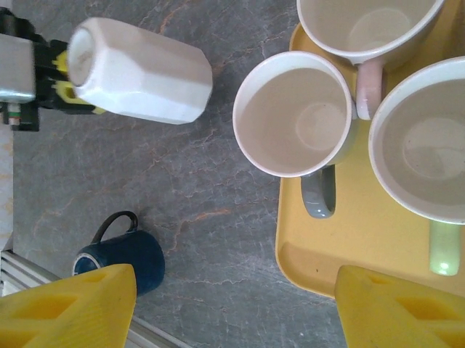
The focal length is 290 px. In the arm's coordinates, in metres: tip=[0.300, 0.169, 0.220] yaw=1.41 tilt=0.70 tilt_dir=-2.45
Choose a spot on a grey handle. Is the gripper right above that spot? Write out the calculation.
Grey handle: at (318, 185)
Where the gripper would land: (352, 206)
Offset right in the picture ≈ -0.007 m
Offset up in the picture ≈ 0.024 m
Picture right, in the arm's axes = (cos(yaw), sin(yaw)) = (cos(1.41), sin(1.41)) = (0.160, 0.987)
Picture up, in the arm's axes = (-sin(yaw), cos(yaw)) = (-0.987, 0.160)
Move = offset right × picture right + offset up × picture up = -0.007 × (0.160, 0.987) + 0.024 × (-0.987, 0.160) = (-0.025, -0.003) m
Target = tip + move = (0.300, 0.169) + (-0.025, -0.003) = (0.275, 0.166) m
Distance to move = √((-0.025)² + (-0.003)²) = 0.025 m
Lined up (within 0.02 m)? 0.025 ≥ 0.02, so no
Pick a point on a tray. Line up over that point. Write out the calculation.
Tray: at (372, 233)
Where the gripper would land: (352, 206)
Offset right in the picture ≈ 0.017 m
Offset up in the picture ≈ -0.024 m
Picture right, in the arm's axes = (cos(yaw), sin(yaw)) = (cos(1.41), sin(1.41)) = (0.160, 0.987)
Picture up, in the arm's axes = (-sin(yaw), cos(yaw)) = (-0.987, 0.160)
Move = offset right × picture right + offset up × picture up = 0.017 × (0.160, 0.987) + (-0.024) × (-0.987, 0.160) = (0.026, 0.013) m
Target = tip + move = (0.300, 0.169) + (0.026, 0.013) = (0.326, 0.182) m
Distance to move = √(0.026² + 0.013²) = 0.029 m
Lined up to begin with (within 0.02 m)? 0.029 ≥ 0.02, so no
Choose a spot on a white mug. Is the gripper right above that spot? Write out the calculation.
White mug: at (417, 130)
Where the gripper would land: (352, 206)
Offset right in the picture ≈ 0.050 m
Offset up in the picture ≈ 0.066 m
Picture right, in the arm's axes = (cos(yaw), sin(yaw)) = (cos(1.41), sin(1.41)) = (0.160, 0.987)
Picture up, in the arm's axes = (-sin(yaw), cos(yaw)) = (-0.987, 0.160)
Move = offset right × picture right + offset up × picture up = 0.050 × (0.160, 0.987) + 0.066 × (-0.987, 0.160) = (-0.057, 0.060) m
Target = tip + move = (0.300, 0.169) + (-0.057, 0.060) = (0.243, 0.229) m
Distance to move = √((-0.057)² + 0.060²) = 0.083 m
Lined up (within 0.02 m)? 0.083 ≥ 0.02, so no
